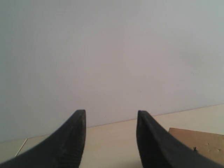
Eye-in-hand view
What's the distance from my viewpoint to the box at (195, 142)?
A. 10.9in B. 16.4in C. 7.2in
B. 16.4in
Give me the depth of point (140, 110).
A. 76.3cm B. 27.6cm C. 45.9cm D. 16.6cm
A. 76.3cm
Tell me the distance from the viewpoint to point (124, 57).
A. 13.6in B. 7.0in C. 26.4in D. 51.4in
C. 26.4in
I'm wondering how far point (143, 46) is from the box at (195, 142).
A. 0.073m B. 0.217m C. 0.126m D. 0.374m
D. 0.374m
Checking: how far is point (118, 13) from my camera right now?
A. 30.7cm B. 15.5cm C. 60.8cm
C. 60.8cm
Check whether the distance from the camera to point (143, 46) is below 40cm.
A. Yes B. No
B. No
